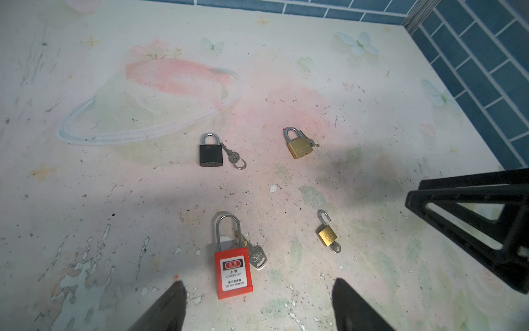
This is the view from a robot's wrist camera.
Q1. Would pulling the brass padlock near column 328, row 236 toward the black padlock near column 210, row 151 mean dragging it to the right in the image? Format: JSON
A1. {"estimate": "no"}

Q2. An arrow drawn on the photo from the black padlock near column 210, row 151 to the brass padlock near column 328, row 236 points which way horizontally, right or left? Format: JSON
A2. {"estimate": "right"}

Q3. If a horizontal line swept down the image from its top edge, which would it touch first, the black padlock near column 210, row 151 or the silver key near column 258, row 256? Format: JSON
A3. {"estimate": "the black padlock"}

